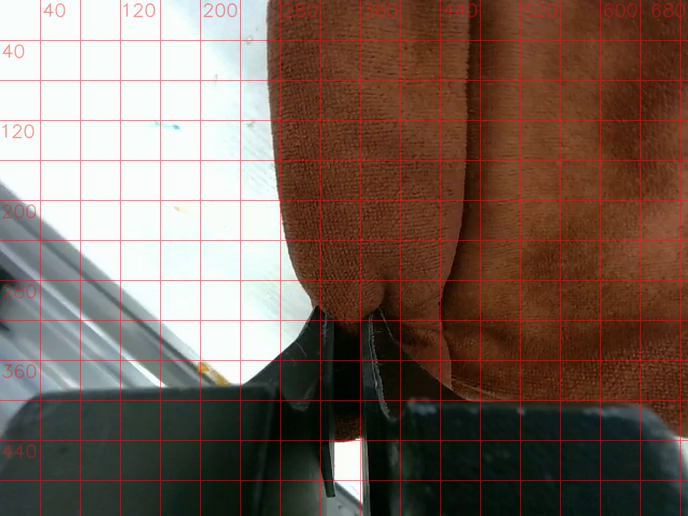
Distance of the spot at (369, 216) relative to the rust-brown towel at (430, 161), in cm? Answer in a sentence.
distance from the rust-brown towel at (430, 161) to the spot at (369, 216) is roughly 2.4 centimeters

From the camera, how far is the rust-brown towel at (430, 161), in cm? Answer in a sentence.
The distance between the lens and the rust-brown towel at (430, 161) is 12.1 centimeters.

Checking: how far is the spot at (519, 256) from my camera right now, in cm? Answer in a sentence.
Seen from the camera, the spot at (519, 256) lies at a depth of 14.0 centimeters.

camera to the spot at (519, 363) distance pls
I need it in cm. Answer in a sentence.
The spot at (519, 363) has a depth from the camera of 14.5 centimeters.

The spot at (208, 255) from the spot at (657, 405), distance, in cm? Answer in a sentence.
distance from the spot at (208, 255) to the spot at (657, 405) is roughly 17.8 centimeters

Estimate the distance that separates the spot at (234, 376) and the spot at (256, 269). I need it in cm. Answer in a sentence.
The segment joining the spot at (234, 376) and the spot at (256, 269) has a length of 5.6 centimeters.

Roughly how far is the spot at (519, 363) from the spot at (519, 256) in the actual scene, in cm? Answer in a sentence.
The estimated distance from the spot at (519, 256) to the spot at (519, 363) is 3.7 centimeters.

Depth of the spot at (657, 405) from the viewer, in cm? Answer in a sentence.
Looking through the camera, the spot at (657, 405) is about 12.8 centimeters away.

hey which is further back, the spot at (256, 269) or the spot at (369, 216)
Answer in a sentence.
Comparing the spot at (256, 269) with the spot at (369, 216), the object at greater depth is the spot at (256, 269).

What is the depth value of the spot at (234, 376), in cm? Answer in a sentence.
The distance from the camera to the spot at (234, 376) comes out to 20.3 centimeters.

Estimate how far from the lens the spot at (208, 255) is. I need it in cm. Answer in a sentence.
From the lens, the spot at (208, 255) is about 19.3 centimeters away.

